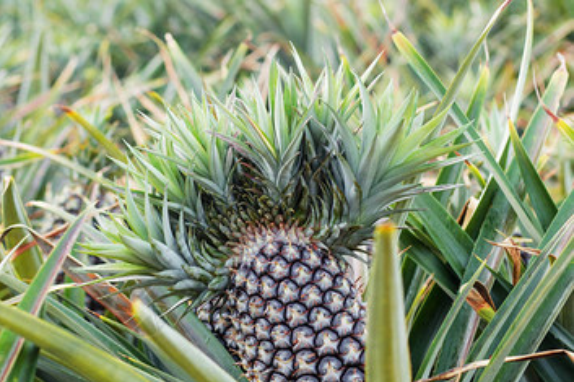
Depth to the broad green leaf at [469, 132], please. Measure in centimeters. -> ~82 centimeters.
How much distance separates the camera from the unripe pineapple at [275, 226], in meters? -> ~0.75 meters.
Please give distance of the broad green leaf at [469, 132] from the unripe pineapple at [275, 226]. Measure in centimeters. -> ~19 centimeters.
